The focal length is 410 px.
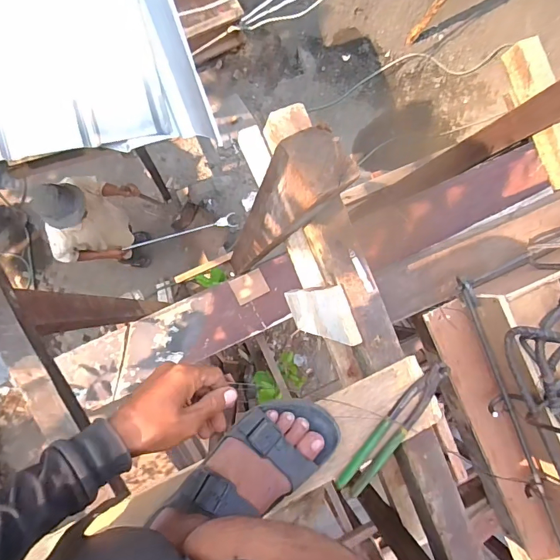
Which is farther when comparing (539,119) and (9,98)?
(9,98)

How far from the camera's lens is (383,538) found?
2.705ft

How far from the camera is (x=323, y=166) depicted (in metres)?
0.385

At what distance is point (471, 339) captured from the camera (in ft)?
2.255

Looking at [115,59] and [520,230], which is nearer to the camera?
[520,230]

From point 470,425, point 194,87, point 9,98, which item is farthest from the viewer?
point 194,87

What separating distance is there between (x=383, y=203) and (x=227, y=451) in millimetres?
1237

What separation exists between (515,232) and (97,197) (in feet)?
7.382

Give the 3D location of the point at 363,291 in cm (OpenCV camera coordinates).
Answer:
(12.1, 1.7, 58.4)

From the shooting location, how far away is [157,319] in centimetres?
148.5

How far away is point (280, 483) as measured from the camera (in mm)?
500

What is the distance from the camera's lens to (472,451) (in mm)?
738

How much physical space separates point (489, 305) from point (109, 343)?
1.264 metres

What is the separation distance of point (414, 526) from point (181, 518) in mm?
481

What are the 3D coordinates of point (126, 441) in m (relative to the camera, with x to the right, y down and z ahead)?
(-0.128, 0.136, 0.348)

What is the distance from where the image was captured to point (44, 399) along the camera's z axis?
523mm

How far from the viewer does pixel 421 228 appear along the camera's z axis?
62.78 inches

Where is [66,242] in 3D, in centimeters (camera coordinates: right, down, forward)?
(-112.9, -19.9, 219.9)

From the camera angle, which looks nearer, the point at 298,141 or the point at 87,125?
the point at 298,141

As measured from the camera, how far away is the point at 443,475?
1.936ft

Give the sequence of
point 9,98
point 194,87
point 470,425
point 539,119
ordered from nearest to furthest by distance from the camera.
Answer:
point 470,425 < point 539,119 < point 9,98 < point 194,87

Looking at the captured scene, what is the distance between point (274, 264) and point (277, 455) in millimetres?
1031

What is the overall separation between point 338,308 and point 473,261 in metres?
0.269
